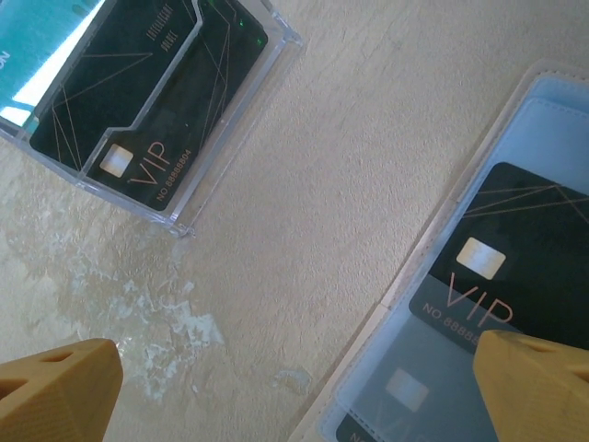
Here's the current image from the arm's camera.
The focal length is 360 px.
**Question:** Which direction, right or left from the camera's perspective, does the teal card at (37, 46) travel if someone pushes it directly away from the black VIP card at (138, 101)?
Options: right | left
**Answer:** left

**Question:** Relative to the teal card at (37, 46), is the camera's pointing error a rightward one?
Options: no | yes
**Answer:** yes

